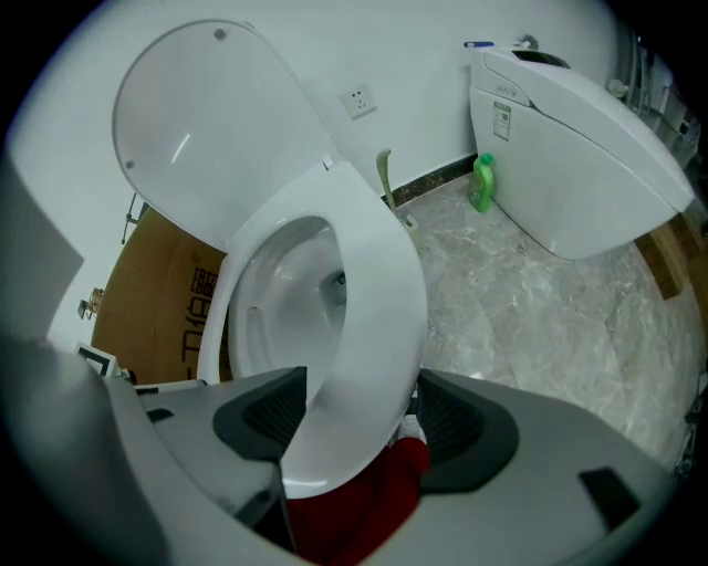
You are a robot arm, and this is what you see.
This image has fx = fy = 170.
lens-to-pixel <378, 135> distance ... 42.9 cm
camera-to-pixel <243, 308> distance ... 30.3 cm
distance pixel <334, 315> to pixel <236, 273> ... 25.1 cm
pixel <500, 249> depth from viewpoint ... 45.8 cm
